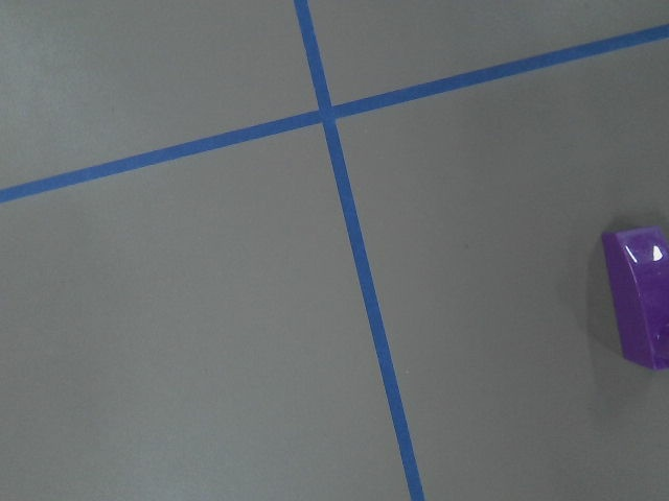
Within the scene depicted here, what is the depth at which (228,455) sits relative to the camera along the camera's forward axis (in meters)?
0.376

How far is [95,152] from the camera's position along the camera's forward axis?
1.235 ft

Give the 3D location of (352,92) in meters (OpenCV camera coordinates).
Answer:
(0.013, -0.122, 0.368)

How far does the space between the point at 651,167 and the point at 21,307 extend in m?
0.494

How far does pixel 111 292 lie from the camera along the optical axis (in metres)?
0.378

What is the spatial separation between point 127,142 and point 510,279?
1.022ft

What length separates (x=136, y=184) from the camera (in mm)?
376

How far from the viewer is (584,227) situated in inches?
14.35

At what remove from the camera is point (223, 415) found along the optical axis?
0.376 meters

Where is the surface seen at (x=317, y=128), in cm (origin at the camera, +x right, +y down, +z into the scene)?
(-1.4, -9.5, 37.0)

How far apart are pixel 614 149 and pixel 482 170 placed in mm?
99

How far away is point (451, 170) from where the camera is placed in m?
0.367

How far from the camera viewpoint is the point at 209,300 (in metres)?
0.375

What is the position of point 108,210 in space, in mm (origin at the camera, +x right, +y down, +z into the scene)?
(-176, -33, 377)

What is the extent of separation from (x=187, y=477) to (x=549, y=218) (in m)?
0.341

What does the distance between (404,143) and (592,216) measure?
0.496 ft

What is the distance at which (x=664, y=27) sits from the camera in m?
0.358

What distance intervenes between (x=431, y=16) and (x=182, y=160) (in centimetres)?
21.8
